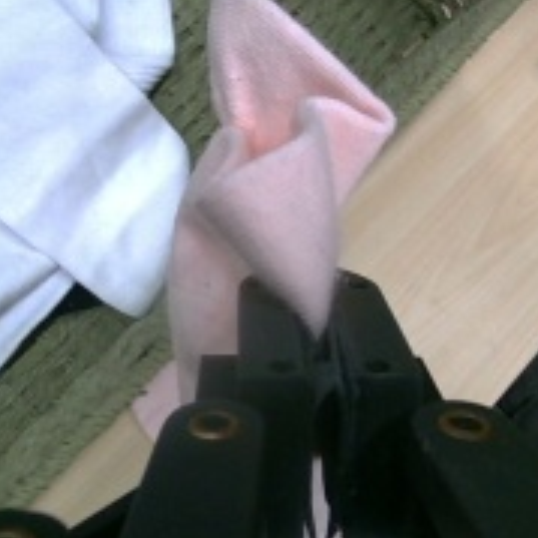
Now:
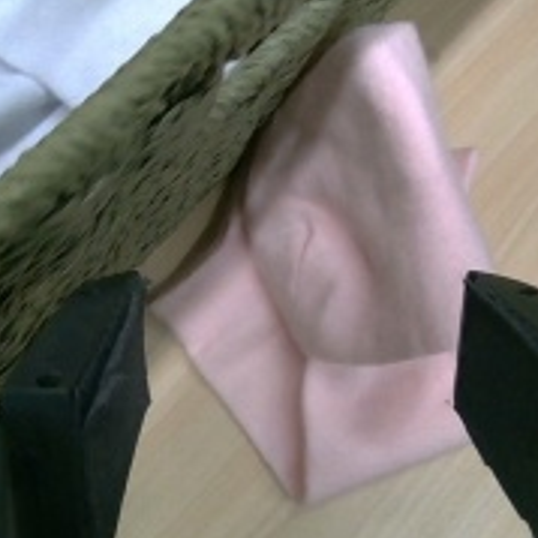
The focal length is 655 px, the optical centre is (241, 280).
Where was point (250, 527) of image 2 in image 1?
hidden
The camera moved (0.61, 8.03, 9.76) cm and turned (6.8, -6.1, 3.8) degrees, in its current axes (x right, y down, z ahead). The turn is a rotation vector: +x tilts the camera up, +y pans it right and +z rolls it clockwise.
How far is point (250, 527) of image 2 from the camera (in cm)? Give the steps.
Same point in image 1: hidden, so can't triangulate
Depth ≈ 19.9 cm
